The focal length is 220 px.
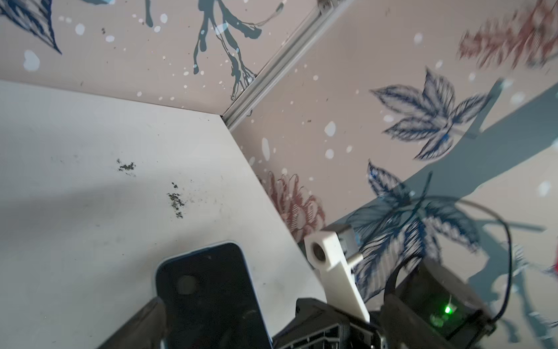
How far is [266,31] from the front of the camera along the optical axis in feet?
1.745

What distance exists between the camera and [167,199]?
374mm

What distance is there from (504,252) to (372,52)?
48.7cm

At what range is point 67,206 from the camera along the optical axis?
0.852 feet

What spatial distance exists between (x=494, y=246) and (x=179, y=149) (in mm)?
679

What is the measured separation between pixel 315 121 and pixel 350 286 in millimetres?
459

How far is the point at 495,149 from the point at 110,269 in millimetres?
675

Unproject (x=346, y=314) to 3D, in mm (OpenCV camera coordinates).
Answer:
(68, 133, 227)

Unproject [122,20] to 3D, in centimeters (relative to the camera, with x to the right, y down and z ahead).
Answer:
(-23.8, -21.9, 33.7)

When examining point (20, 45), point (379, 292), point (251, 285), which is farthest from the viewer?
point (379, 292)

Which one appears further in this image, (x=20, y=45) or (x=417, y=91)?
(x=417, y=91)

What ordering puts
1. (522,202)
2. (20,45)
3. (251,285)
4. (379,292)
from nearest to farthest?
(251,285)
(20,45)
(522,202)
(379,292)

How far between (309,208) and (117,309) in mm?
490

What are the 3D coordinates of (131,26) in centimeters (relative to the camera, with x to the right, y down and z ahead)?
(-23.4, -21.9, 35.3)

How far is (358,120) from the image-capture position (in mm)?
563

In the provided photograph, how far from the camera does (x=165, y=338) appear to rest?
149 millimetres

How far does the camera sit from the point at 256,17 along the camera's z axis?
48.3 cm

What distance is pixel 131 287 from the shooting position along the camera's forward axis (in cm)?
26.7

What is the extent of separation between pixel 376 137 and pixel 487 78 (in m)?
0.217

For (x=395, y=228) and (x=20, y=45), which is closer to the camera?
(x=20, y=45)

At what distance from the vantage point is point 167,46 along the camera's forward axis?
41.8cm

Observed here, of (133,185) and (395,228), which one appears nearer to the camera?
(133,185)

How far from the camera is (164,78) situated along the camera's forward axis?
1.535 ft
